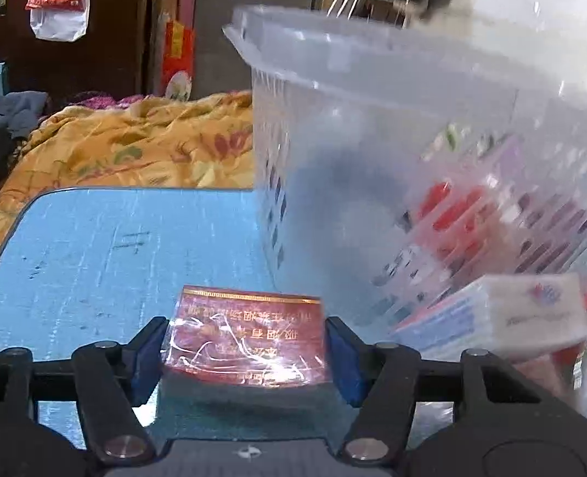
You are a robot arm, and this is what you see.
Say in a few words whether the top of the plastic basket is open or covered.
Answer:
Open at the top
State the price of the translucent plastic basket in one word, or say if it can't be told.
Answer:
Unknown
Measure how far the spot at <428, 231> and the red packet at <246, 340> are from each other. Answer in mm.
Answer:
approx. 77 mm
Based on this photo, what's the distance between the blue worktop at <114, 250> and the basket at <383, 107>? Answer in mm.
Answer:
approx. 167 mm
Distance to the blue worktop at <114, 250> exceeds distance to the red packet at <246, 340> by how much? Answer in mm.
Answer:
approx. 85 mm
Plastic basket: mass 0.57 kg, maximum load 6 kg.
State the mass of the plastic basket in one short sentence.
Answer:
The plastic basket has a mass of 0.57 kg.
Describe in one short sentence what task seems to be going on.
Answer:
A gripper seems to be picking up or placing a small packet on a table next to a basket.
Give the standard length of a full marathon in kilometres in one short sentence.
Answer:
A full marathon is 42.195 kilometres long.
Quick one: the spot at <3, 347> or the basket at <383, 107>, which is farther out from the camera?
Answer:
the spot at <3, 347>
